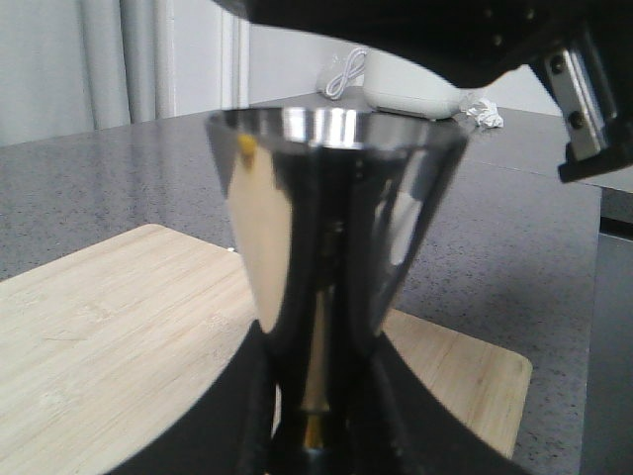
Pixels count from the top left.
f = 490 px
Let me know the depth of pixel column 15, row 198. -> 17.2 in
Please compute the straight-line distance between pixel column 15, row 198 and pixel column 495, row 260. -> 16.5 in
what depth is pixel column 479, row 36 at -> 5.1 in
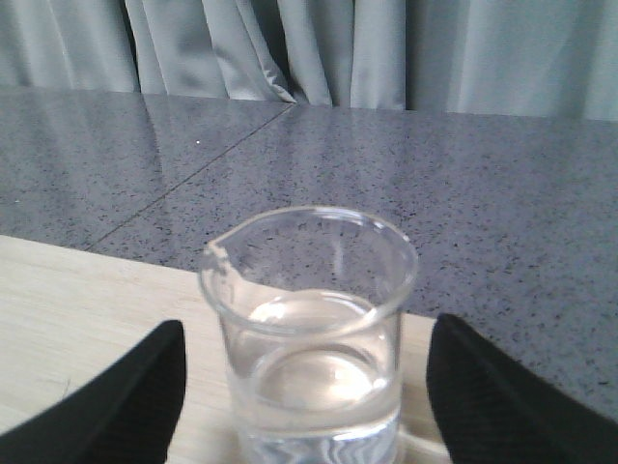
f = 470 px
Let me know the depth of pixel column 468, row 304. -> 8.2 in
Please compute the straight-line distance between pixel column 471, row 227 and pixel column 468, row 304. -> 2.8 in
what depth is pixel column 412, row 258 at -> 9.3 in
